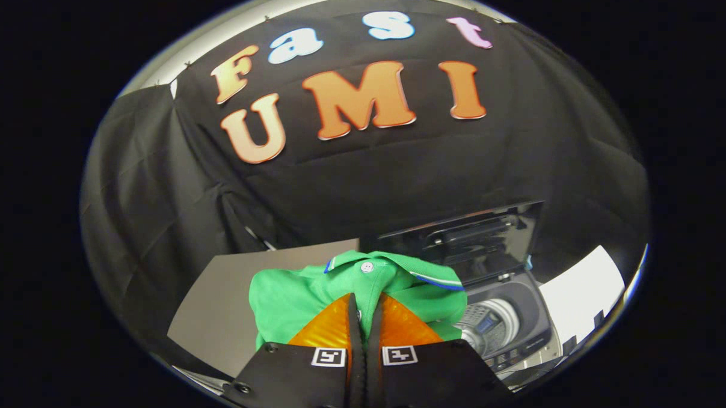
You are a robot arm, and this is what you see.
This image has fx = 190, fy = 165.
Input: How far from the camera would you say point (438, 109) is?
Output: 64.6 cm
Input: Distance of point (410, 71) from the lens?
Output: 56.0 cm
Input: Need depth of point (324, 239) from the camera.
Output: 101.9 cm
